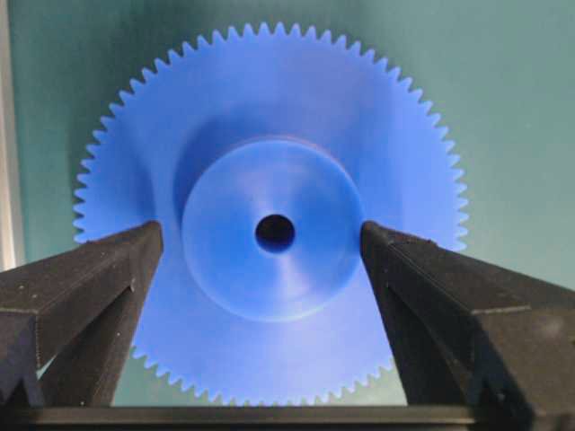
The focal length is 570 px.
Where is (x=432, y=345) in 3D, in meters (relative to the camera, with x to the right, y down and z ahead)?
(0.036, 0.031, 0.132)

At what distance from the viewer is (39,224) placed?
7.02 inches

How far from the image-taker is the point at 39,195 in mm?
177

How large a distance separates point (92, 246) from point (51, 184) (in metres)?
0.055

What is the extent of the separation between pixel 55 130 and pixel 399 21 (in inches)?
4.44

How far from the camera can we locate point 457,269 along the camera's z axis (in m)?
0.117

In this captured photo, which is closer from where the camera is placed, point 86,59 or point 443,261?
point 443,261

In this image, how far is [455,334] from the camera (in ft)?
0.342

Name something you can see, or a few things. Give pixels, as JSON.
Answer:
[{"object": "small gear", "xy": [225, 126]}]

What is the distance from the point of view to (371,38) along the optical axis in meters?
0.180

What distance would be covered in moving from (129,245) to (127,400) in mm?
86

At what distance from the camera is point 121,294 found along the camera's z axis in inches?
5.49

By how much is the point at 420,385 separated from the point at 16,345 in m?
0.084

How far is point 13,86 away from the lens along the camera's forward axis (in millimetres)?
173

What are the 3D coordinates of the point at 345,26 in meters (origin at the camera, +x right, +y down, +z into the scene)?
(0.021, -0.058, 0.179)

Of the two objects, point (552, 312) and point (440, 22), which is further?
point (440, 22)

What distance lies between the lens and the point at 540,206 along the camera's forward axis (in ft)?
0.628

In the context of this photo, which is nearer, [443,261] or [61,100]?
[443,261]
